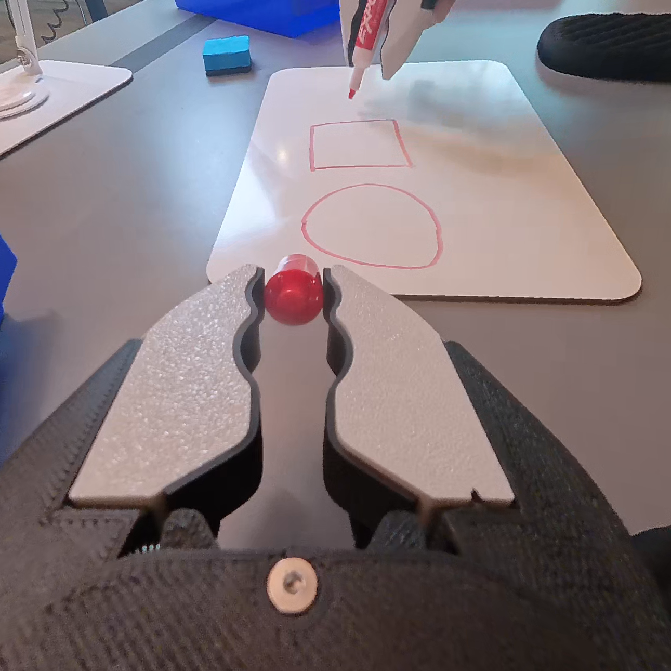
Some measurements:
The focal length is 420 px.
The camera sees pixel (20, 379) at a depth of 189 mm.
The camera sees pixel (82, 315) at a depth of 213 mm.
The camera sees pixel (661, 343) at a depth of 207 mm.
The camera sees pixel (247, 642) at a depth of 48 mm.
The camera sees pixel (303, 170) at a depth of 296 mm.
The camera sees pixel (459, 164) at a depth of 299 mm.
